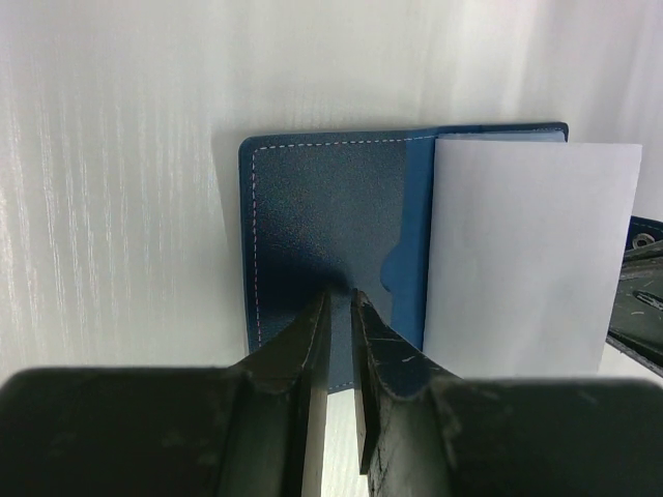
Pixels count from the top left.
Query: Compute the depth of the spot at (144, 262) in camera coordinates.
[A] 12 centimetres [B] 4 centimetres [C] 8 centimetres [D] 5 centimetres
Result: [A] 12 centimetres
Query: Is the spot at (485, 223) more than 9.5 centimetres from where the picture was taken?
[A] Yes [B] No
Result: [A] Yes
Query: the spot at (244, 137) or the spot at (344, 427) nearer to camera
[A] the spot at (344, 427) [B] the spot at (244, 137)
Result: [B] the spot at (244, 137)
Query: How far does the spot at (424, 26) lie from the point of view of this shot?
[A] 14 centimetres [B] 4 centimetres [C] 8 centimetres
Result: [A] 14 centimetres
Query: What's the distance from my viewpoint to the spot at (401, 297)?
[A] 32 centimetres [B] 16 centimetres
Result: [B] 16 centimetres
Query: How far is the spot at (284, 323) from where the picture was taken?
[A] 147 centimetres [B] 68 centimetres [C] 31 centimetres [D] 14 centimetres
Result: [D] 14 centimetres
